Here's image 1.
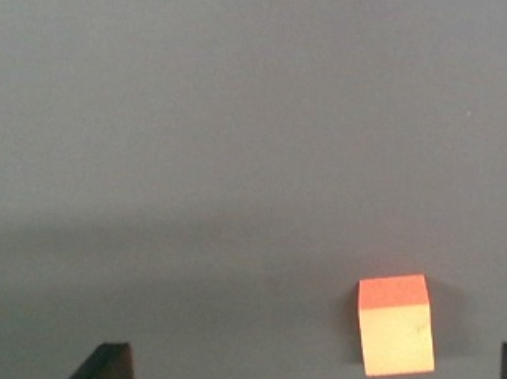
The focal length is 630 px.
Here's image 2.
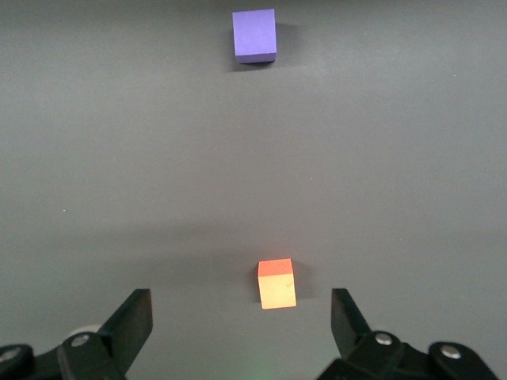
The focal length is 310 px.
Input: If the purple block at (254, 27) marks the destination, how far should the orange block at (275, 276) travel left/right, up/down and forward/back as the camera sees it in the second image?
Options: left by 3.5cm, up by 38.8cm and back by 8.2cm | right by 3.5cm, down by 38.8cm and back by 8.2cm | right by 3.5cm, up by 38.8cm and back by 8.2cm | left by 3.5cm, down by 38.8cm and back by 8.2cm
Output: left by 3.5cm, up by 38.8cm and back by 8.2cm
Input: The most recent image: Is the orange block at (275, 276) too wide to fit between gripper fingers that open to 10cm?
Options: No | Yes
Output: No
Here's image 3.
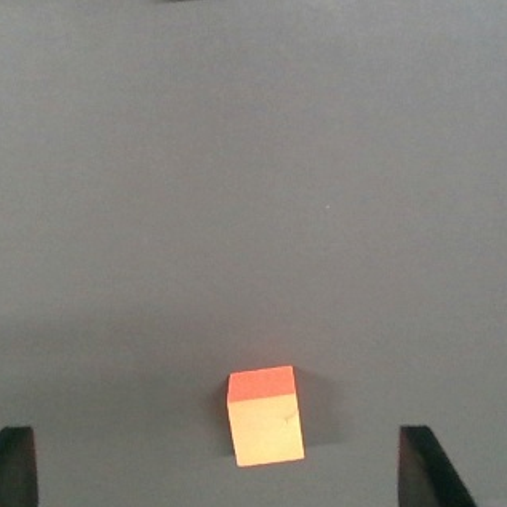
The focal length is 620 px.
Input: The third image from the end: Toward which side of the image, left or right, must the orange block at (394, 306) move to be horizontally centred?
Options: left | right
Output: left
